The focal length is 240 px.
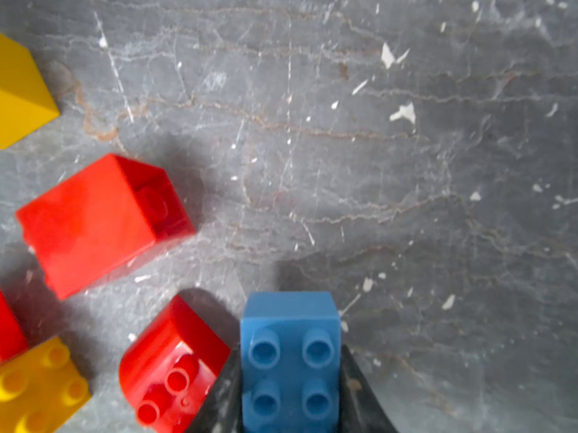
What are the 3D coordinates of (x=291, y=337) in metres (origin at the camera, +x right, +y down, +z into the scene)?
(0.001, 0.034, 0.074)

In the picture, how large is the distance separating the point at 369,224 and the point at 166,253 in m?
0.092

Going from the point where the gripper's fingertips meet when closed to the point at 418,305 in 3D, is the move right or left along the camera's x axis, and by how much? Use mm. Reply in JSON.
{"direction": "right", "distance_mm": 55}

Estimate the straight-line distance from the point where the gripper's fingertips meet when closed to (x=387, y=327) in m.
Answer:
0.044

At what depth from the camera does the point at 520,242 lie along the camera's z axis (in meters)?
0.105

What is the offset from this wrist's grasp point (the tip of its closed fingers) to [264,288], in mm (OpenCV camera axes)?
(-14, -20, 15)

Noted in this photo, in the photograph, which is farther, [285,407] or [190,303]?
[190,303]

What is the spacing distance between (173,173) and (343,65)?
0.088 metres

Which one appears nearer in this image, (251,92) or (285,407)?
(285,407)

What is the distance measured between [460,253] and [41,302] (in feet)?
0.632

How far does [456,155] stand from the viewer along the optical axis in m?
0.105

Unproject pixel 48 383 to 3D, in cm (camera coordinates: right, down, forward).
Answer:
(-9.8, 6.4, 10.2)

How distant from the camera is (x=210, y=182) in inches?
4.34

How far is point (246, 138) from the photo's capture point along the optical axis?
0.357 ft

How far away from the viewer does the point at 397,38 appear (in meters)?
0.105

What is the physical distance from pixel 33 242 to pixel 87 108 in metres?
0.062

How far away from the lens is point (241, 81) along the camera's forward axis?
0.109 metres

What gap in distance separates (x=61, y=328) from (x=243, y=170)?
109 mm

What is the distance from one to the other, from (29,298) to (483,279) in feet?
0.682

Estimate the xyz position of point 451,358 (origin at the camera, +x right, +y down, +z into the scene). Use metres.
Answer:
(0.073, 0.060, 0.107)

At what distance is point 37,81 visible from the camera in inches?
4.31

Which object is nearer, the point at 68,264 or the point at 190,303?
the point at 68,264

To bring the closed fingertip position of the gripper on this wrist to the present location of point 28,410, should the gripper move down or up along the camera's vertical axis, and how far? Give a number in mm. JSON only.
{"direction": "down", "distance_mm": 18}

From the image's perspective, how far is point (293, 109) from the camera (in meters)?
0.108

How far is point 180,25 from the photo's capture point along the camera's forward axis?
0.358 ft
